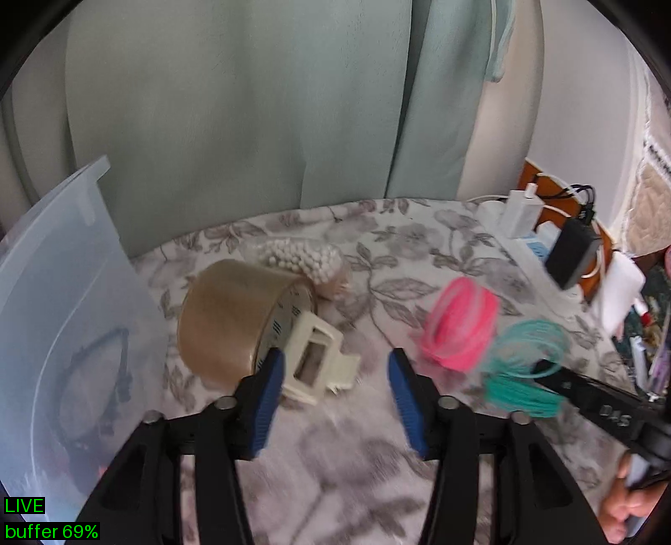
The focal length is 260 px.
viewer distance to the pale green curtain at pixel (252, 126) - 20.8 centimetres.
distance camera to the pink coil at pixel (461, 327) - 13.0 centimetres.
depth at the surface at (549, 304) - 19.2 centimetres.
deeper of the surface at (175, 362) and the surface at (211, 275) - The surface at (175, 362).
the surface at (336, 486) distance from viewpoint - 12.0 centimetres.
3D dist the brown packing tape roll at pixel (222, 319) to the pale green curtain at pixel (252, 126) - 19.3 centimetres.
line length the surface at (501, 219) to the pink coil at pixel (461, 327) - 18.6 centimetres.
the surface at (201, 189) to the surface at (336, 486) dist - 29.1 centimetres.
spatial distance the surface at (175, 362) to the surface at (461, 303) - 21.9 centimetres.
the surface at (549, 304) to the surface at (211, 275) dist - 29.6 centimetres.
